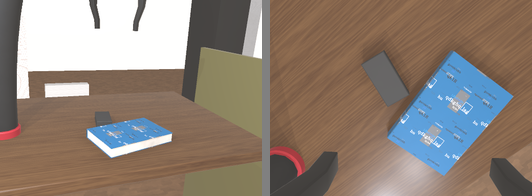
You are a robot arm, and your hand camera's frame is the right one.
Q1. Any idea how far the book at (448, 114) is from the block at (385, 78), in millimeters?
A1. 128 mm

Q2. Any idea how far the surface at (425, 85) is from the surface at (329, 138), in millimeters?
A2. 213 mm

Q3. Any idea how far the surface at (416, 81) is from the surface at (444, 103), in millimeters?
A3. 64 mm

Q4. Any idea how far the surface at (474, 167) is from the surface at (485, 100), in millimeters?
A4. 151 mm

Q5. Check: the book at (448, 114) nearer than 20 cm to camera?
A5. No

